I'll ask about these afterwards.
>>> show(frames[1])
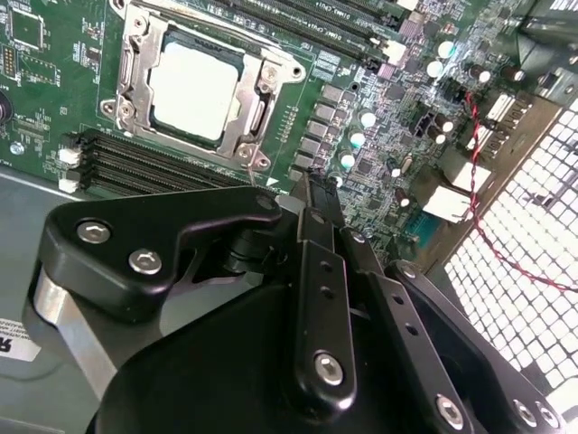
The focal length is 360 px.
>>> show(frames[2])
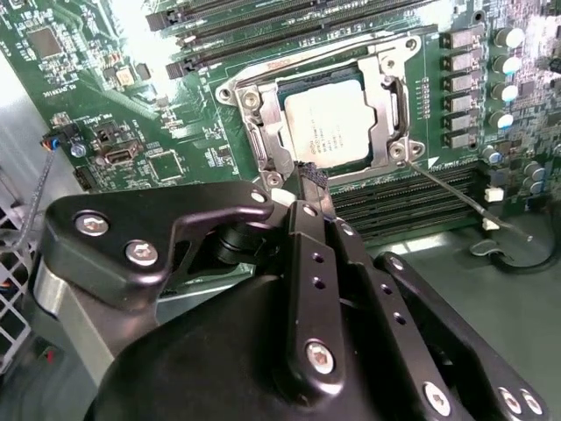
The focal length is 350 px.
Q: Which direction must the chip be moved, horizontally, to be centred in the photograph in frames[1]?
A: right
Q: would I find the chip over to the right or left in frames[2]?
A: left
